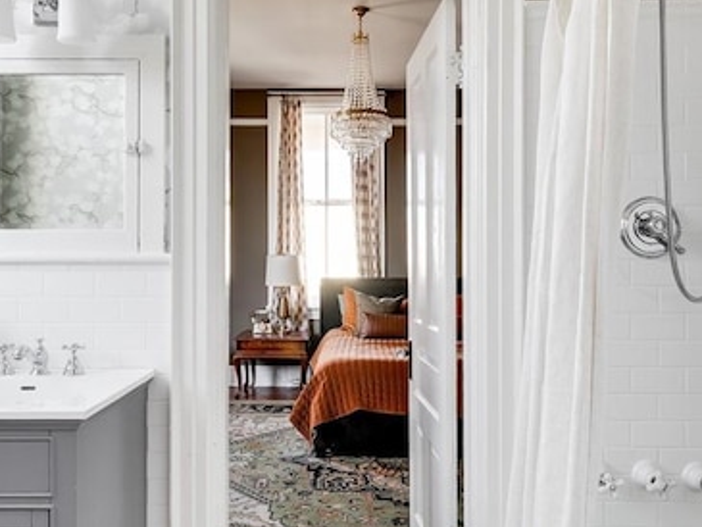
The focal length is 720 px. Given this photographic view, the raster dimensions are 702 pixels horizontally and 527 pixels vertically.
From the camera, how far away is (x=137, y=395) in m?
2.04

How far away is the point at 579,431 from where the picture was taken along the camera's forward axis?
148 centimetres

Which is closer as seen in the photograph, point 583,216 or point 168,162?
point 583,216

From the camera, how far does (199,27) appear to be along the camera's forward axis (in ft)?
6.72

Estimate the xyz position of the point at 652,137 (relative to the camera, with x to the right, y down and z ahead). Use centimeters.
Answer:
(87, -36, 209)

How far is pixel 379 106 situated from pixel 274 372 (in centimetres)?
284

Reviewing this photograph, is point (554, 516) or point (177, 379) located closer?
point (554, 516)

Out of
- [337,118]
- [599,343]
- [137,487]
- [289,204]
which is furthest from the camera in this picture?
[289,204]

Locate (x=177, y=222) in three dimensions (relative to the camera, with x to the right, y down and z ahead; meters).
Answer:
(-0.49, -0.12, 2.04)

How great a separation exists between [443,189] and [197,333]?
0.90 metres

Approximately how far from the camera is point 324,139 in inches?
265

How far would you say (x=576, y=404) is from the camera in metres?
1.49

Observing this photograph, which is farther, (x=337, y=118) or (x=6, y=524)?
(x=337, y=118)

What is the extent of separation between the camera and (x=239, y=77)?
20.8 feet

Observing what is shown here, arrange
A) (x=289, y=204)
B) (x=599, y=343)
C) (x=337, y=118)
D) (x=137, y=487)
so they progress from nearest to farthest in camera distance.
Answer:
(x=599, y=343), (x=137, y=487), (x=337, y=118), (x=289, y=204)

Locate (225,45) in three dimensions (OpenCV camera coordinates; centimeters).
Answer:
(-38, -66, 217)

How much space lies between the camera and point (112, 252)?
2.13m

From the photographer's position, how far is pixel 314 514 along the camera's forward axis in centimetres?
344

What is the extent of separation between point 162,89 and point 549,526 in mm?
1555

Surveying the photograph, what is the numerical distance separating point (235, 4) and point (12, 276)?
287cm

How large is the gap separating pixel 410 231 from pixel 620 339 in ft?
3.30

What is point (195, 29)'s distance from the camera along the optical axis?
6.72 feet

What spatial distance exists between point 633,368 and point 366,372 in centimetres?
229
